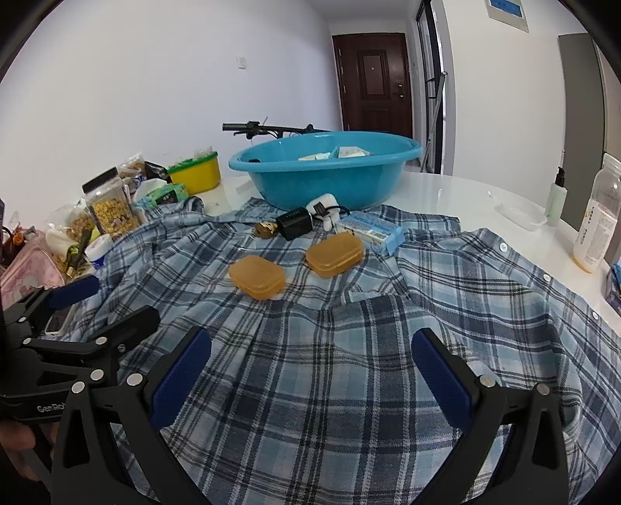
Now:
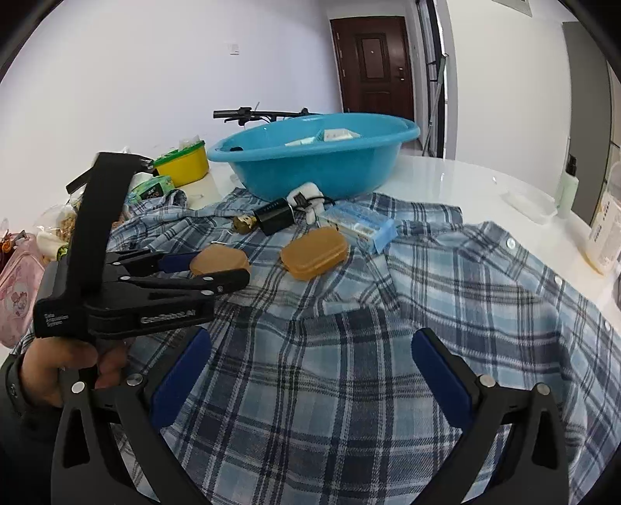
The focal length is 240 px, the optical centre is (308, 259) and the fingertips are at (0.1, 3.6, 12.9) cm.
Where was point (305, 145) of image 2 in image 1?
[320, 160]
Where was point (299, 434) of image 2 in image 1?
[337, 401]
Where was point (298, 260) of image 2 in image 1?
[322, 259]
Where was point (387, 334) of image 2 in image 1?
[405, 316]
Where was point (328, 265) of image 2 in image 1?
[348, 264]
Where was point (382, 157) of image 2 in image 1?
[389, 172]
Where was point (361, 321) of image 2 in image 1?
[382, 306]
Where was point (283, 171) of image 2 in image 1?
[303, 183]
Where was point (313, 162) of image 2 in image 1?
[330, 176]
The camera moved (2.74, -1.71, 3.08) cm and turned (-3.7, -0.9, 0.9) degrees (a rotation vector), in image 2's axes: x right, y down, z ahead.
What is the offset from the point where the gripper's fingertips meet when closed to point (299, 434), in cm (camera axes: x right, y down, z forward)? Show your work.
Same point in image 1: (337, 401)
Lens distortion: too large to triangulate
Depth ~ 10.9 cm
Right of the camera ~ -0.5 cm
Down from the camera ~ 9.9 cm
From the fingertips = (right, down, depth) - fingertips = (-0.5, 9.9, 10.9) - (0.1, 3.6, 12.9) = (-0.6, 6.3, -2.0) cm
Would the fingertips close on that exact spot? no
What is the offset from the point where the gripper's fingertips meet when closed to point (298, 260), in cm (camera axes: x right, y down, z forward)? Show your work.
Same point in image 1: (322, 259)
Lens distortion: small
With the camera's turn undone = (322, 259) rotated by (3.7, 0.9, -0.9) degrees = (326, 243)
Disparity in x = 326 - 298 = 28 px
Pixels from centre = 326 - 308 = 18 px
Depth = (focal length * move right - pixels from centre * move ahead) / disparity = (240 * 2.74 - 18 * 3.08) / 28 = (657.6 - 55.44) / 28 = 602.16 / 28 = 21.5 cm
Right of the camera = (x - centre x) * depth / focal length = (298 - 308) * 21.5 / 240 = -0.9 cm
Down from the camera = (y - centre y) * depth / focal length = (260 - 259) * 21.5 / 240 = 0.1 cm
From the fingertips = (right, down, depth) - fingertips = (-0.9, 0.1, 21.5) - (0.1, 3.6, 12.9) = (-1.0, -3.5, 8.6) cm
Would the fingertips close on that exact spot? no
